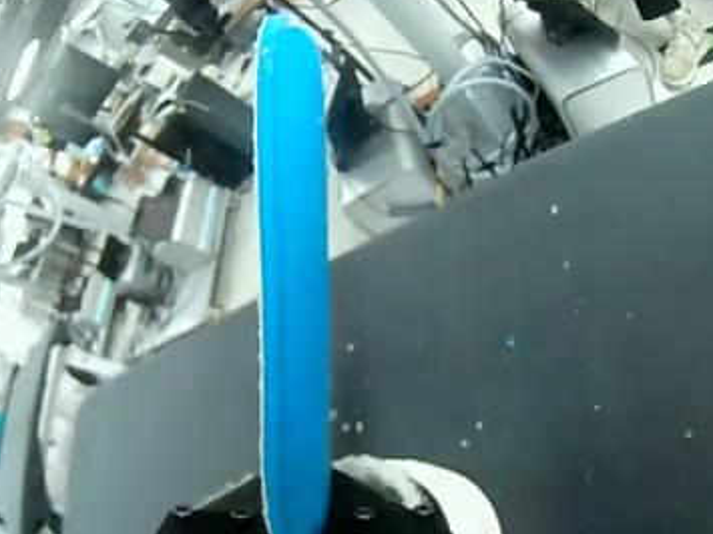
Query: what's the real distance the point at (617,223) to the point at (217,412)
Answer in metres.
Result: 0.270
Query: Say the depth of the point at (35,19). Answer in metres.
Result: 3.950
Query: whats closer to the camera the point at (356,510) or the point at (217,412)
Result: point at (356,510)
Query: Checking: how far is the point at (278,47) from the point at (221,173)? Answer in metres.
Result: 2.281
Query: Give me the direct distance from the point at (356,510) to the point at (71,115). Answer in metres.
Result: 2.433
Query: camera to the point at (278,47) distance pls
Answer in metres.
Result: 0.069
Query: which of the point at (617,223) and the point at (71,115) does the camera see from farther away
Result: point at (71,115)
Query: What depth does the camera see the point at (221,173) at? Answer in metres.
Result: 2.186
